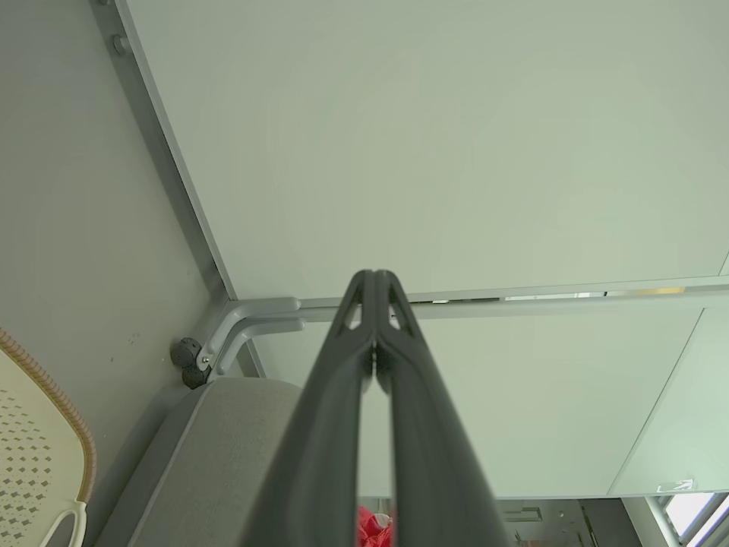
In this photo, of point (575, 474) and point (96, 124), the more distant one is point (575, 474).
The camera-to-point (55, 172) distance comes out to 54.0 centimetres.
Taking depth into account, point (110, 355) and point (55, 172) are 31.0 centimetres apart.
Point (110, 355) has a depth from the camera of 63.3 centimetres.
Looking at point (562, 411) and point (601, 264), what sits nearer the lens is point (601, 264).
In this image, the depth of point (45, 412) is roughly 38.6 centimetres.
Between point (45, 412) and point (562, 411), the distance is 120.2 centimetres.
